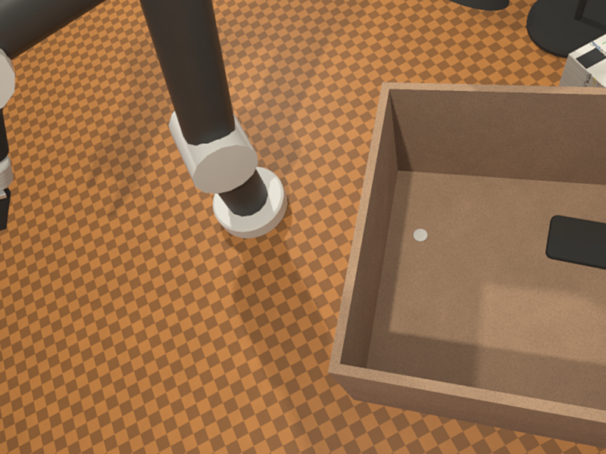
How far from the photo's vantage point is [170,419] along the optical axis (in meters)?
0.82

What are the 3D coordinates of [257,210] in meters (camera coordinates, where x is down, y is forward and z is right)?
(-0.028, 0.903, -0.078)

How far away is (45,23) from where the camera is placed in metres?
0.51

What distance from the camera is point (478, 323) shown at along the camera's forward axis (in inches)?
30.75

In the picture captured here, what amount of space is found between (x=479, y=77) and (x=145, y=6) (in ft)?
2.11

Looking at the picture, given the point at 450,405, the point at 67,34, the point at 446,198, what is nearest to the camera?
the point at 450,405

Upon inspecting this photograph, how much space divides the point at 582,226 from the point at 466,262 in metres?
0.18

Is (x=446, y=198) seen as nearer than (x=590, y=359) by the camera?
No

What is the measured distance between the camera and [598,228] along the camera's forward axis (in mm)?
795

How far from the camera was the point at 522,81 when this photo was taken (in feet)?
3.10

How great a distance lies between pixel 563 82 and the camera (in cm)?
74.5

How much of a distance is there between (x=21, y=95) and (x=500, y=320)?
1119 millimetres

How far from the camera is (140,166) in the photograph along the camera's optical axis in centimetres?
105.0

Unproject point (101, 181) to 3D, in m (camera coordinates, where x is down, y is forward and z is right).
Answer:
(-0.091, 1.055, -0.400)

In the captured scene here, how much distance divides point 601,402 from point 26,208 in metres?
1.05

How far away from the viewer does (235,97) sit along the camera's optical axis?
1.07 metres

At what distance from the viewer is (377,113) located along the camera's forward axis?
0.71 metres

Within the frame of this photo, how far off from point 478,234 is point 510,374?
0.713ft

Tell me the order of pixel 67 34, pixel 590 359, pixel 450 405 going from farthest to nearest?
pixel 67 34
pixel 590 359
pixel 450 405

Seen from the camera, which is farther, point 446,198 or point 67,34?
point 67,34

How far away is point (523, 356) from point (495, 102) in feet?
1.17

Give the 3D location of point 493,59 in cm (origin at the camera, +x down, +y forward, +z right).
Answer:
(-30.9, 97.9, 35.1)
